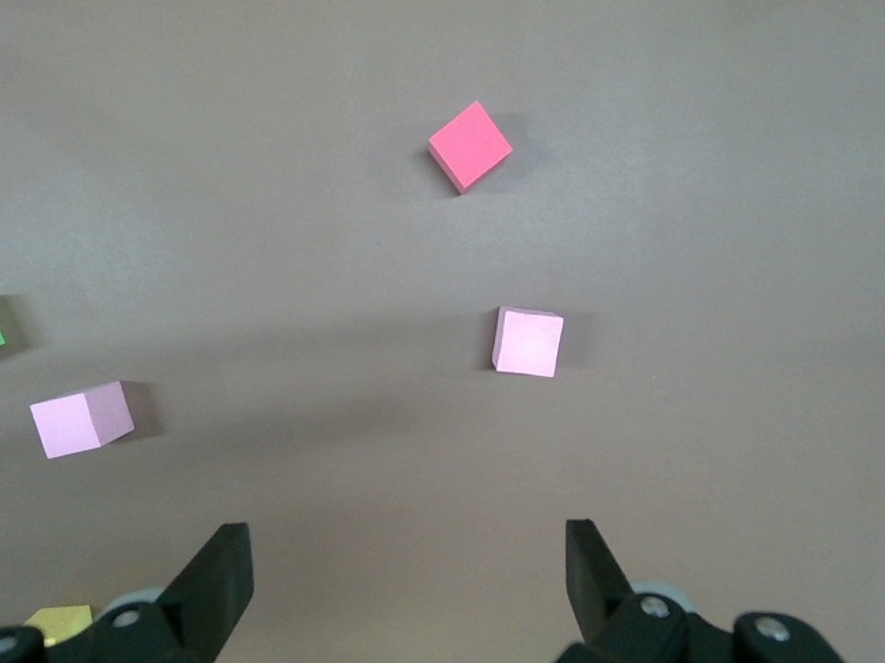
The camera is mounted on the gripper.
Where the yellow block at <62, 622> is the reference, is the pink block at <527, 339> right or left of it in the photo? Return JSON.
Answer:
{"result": "right"}
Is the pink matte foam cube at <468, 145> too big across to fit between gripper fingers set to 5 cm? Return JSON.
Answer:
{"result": true}
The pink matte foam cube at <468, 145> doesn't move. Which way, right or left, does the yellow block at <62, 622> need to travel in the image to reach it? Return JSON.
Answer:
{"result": "right"}
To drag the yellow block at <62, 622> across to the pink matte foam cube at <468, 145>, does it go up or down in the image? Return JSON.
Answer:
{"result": "up"}
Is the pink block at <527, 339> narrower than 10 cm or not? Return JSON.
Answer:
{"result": true}
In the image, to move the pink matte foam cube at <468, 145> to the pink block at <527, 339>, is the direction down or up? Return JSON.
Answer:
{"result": "down"}
